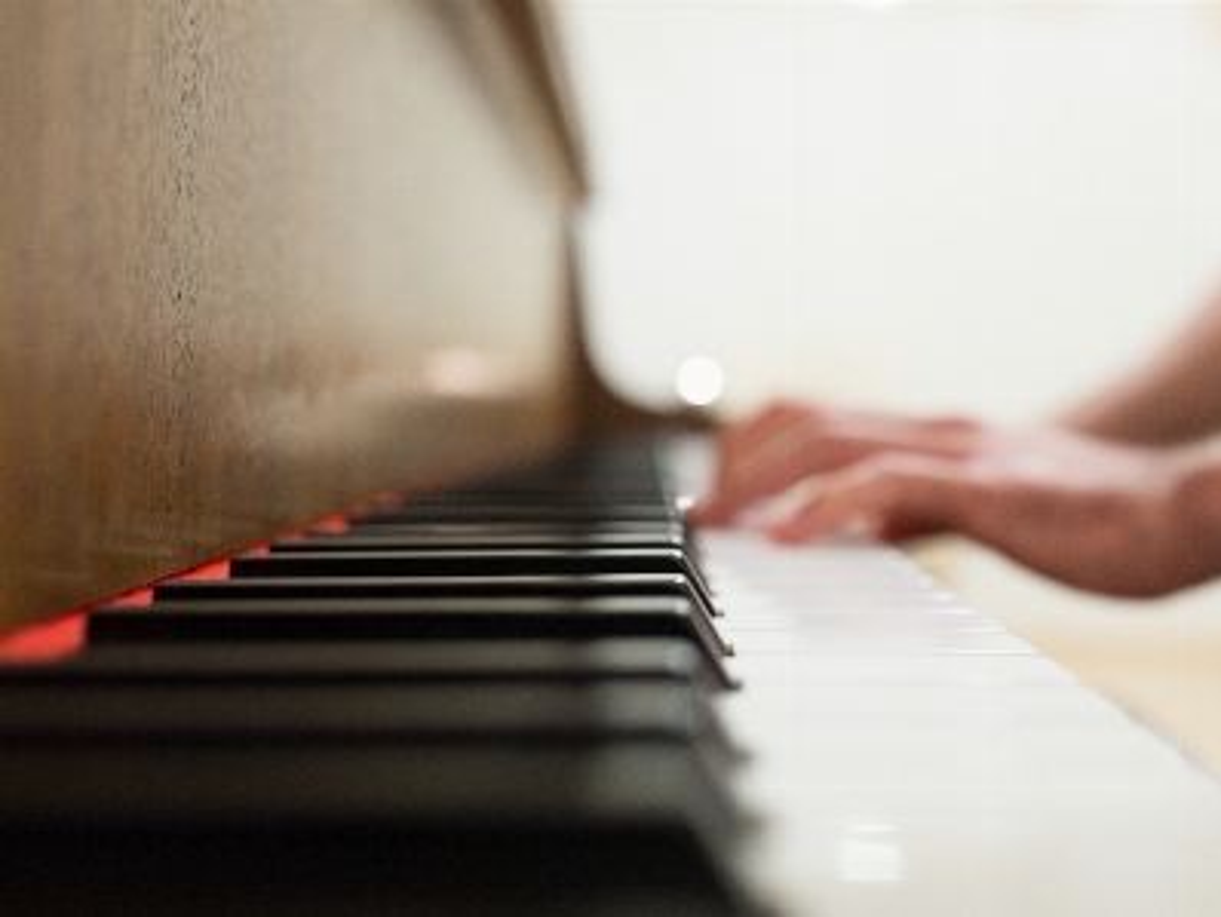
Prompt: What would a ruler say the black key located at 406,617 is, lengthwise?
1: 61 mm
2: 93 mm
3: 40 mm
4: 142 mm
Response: 2: 93 mm

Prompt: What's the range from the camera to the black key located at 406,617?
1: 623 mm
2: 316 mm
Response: 2: 316 mm

